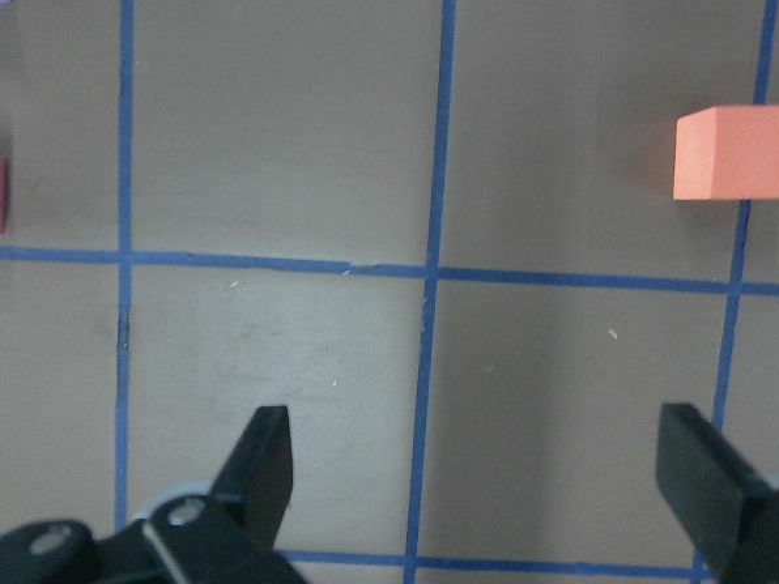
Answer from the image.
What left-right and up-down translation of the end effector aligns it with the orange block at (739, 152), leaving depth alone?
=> Right 7.4 inches, up 2.5 inches
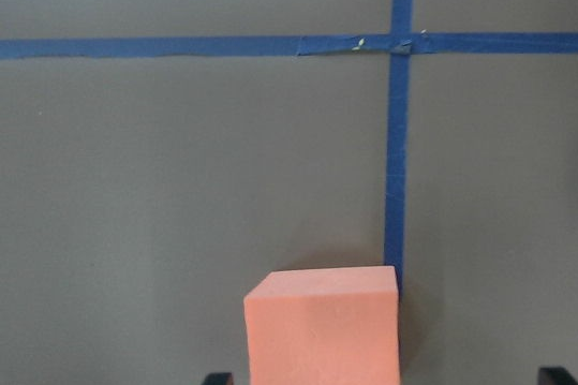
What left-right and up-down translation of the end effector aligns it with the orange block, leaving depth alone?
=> Left 0.8 inches, up 0.3 inches
